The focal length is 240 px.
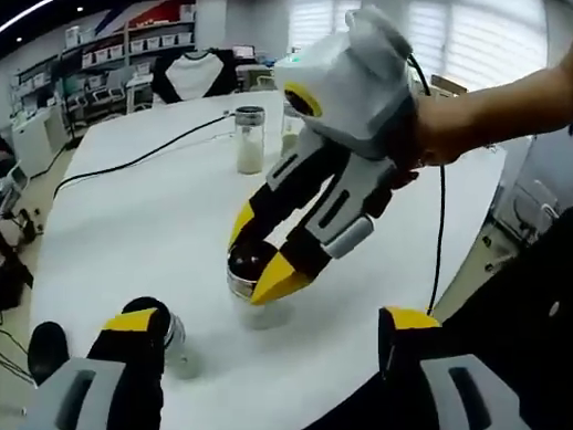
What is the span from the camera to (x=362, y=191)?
13.0cm

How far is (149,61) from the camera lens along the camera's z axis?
3287 mm

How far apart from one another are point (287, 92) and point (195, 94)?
118.2 centimetres

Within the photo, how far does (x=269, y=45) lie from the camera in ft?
12.770

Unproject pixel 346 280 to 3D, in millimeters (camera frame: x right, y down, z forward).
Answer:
(75, 80, 273)

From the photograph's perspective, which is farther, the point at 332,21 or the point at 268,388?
the point at 332,21

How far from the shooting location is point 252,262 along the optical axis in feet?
0.550

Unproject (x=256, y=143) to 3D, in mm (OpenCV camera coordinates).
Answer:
(-56, -133, 415)

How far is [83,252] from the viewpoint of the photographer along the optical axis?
0.820ft

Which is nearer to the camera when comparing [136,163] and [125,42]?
[136,163]

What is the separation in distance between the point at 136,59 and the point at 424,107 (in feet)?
17.014

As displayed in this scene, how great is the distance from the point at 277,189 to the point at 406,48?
0.138 meters

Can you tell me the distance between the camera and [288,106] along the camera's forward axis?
440mm

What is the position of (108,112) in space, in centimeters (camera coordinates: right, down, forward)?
(-314.0, -183.1, 294.2)

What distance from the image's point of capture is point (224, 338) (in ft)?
0.669

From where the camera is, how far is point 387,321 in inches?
3.73

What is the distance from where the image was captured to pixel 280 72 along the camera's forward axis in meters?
0.118

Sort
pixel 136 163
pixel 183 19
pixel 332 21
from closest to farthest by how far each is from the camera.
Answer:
pixel 136 163
pixel 332 21
pixel 183 19

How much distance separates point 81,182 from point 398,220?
0.685 metres

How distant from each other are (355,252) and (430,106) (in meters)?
0.221

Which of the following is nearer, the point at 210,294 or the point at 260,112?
the point at 210,294

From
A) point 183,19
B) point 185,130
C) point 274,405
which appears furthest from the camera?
point 183,19

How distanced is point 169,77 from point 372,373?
4.576 ft
